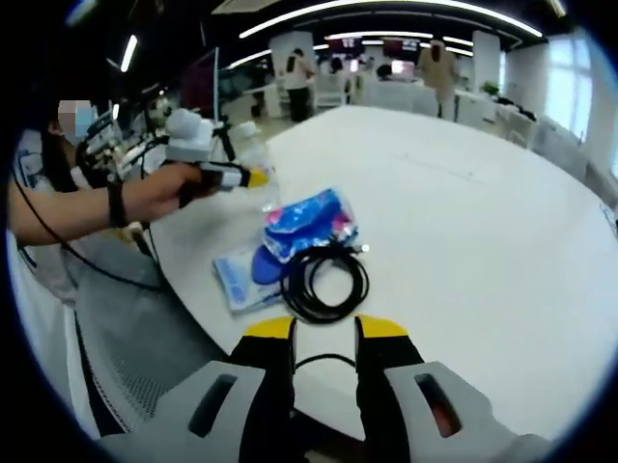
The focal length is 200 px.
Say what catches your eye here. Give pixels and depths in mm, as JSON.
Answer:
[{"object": "flat plastic sleeve", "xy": [237, 275], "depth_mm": 279}]

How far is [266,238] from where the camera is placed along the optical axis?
29.0 cm

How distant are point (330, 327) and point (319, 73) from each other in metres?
3.46

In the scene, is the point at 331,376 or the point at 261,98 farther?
the point at 261,98

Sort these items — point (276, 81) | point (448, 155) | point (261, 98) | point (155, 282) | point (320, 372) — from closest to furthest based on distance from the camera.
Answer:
1. point (320, 372)
2. point (155, 282)
3. point (448, 155)
4. point (276, 81)
5. point (261, 98)

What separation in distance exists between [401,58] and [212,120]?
3.38 meters

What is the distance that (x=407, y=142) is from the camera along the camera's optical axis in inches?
23.00

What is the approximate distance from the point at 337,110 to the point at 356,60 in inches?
112.59

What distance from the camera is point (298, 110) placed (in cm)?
314.0

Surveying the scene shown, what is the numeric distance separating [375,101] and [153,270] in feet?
4.20

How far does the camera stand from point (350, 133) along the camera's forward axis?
672 mm

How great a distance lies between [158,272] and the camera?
32.1 cm

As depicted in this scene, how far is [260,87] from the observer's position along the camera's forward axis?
3.64m

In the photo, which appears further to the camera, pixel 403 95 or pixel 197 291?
pixel 403 95

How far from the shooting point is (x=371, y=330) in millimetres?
85

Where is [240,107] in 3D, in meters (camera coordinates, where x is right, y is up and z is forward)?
(-1.843, 2.765, 3.957)

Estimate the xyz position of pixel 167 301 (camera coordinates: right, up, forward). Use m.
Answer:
(-0.270, -0.135, 0.270)

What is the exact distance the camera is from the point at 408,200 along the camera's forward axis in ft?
1.23
